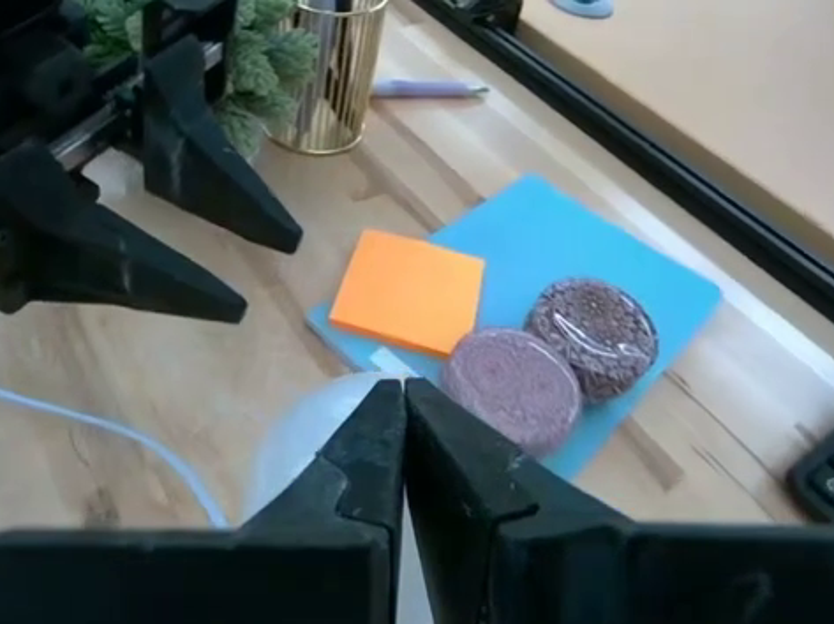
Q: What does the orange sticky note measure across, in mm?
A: 77 mm
